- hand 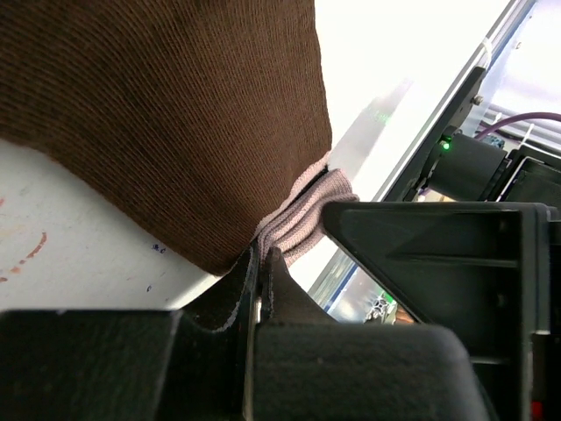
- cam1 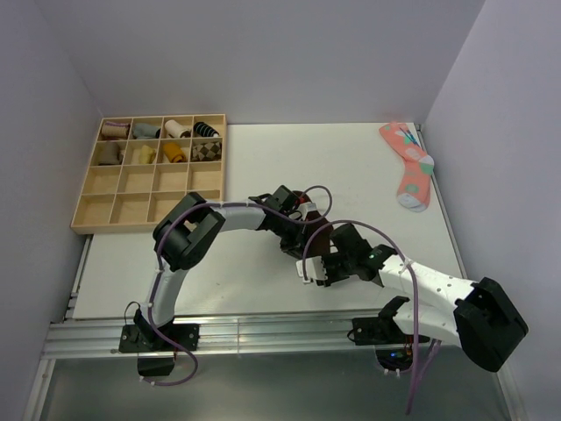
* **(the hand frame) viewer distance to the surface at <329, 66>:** 13 centimetres
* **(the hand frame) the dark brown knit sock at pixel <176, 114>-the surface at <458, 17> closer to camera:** the dark brown knit sock at pixel <176, 114>
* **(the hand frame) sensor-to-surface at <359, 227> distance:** 15 centimetres
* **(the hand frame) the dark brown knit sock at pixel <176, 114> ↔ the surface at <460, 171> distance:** 31 centimetres
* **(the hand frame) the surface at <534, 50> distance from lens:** 50 centimetres
